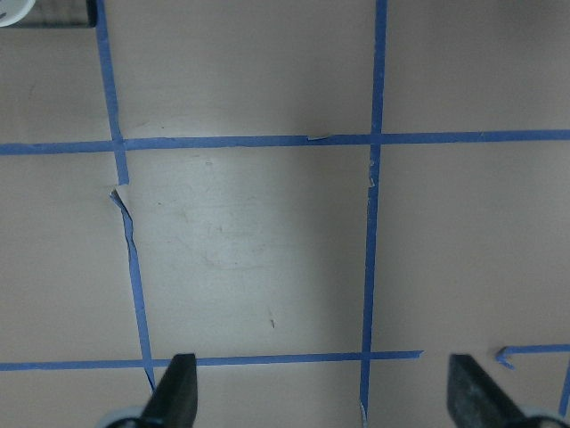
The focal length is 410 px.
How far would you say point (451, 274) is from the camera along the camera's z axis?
436 mm

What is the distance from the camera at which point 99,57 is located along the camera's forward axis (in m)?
0.362

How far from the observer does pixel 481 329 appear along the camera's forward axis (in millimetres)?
456

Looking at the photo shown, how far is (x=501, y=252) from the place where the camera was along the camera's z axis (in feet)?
1.412

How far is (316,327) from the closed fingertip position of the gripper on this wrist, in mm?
296

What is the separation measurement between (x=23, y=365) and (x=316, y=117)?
41.1cm

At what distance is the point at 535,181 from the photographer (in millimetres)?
409

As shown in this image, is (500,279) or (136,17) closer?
(136,17)

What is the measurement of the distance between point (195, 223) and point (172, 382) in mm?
295

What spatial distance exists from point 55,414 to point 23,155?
296 millimetres

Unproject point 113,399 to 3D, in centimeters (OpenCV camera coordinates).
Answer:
(-19.7, 20.8, 46.6)

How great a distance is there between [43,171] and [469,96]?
406mm

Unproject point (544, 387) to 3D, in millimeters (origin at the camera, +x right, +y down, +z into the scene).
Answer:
(302, 201, 482)

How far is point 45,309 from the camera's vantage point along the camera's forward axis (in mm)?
431

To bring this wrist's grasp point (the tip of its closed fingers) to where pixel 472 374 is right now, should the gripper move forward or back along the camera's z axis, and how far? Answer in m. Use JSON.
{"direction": "back", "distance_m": 0.032}

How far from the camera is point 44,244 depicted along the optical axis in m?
0.411

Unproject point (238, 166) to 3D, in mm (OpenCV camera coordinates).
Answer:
(-47, -47, 395)

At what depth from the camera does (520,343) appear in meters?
0.463

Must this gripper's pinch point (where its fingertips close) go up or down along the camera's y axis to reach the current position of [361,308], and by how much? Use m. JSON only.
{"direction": "down", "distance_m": 0.043}

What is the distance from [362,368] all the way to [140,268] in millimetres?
267

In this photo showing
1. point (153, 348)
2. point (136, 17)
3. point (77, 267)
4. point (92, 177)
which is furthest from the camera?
point (153, 348)

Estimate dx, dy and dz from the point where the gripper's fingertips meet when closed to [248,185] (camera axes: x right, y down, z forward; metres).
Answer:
(-0.051, -0.086, 0.241)

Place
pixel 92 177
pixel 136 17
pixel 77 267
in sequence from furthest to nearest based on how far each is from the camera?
pixel 77 267 > pixel 92 177 > pixel 136 17

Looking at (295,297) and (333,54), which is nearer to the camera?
(333,54)

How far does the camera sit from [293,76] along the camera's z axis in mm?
373

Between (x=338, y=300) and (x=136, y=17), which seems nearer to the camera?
(x=136, y=17)

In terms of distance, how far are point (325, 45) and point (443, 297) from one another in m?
0.285
